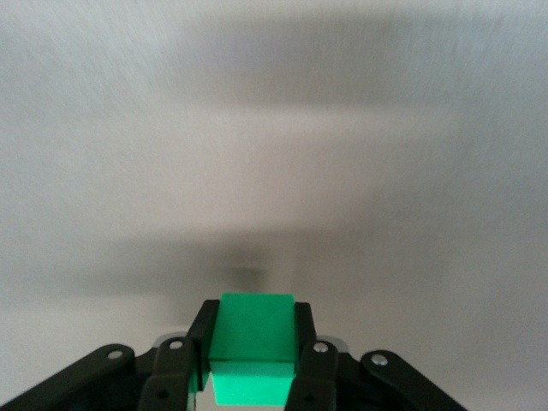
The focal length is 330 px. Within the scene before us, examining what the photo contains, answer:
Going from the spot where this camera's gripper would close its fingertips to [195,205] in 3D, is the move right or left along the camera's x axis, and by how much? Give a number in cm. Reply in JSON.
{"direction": "left", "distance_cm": 2.8}

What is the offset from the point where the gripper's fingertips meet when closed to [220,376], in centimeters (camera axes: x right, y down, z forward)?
(-1.1, 0.2, -3.7)

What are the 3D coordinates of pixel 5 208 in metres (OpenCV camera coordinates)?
(-0.130, 0.000, 0.158)

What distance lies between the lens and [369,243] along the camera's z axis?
0.546ft

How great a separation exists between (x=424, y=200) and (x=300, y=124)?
69mm

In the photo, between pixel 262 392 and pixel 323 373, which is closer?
pixel 323 373

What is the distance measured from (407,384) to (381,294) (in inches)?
3.41

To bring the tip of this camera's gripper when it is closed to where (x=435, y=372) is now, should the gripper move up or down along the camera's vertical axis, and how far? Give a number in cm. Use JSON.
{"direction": "down", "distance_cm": 4.1}

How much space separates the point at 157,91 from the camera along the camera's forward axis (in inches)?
5.27

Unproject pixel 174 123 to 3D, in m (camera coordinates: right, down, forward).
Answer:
(-0.043, -0.036, 0.140)

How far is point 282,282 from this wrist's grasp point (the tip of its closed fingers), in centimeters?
3.0

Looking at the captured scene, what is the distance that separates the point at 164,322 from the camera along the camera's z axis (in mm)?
190

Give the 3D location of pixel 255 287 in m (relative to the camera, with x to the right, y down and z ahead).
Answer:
(-0.011, 0.042, 0.180)

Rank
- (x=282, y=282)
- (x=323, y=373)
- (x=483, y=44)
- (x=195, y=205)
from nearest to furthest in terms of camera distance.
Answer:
1. (x=323, y=373)
2. (x=483, y=44)
3. (x=195, y=205)
4. (x=282, y=282)

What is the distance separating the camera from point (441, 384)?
21.4 centimetres

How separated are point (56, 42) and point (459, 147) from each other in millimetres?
169

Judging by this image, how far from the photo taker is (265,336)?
5.16 inches

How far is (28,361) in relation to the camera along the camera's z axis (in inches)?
8.08

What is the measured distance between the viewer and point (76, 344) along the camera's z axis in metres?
0.20

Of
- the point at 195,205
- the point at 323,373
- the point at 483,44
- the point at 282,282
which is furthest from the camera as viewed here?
the point at 282,282

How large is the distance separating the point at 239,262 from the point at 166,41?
0.10 m

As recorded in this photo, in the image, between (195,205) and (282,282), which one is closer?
(195,205)

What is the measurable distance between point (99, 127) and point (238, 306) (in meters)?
0.10

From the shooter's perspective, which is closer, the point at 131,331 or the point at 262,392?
the point at 262,392

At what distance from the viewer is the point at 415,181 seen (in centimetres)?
15.1

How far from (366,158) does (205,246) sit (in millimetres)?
89

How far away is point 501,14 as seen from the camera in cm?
12.2
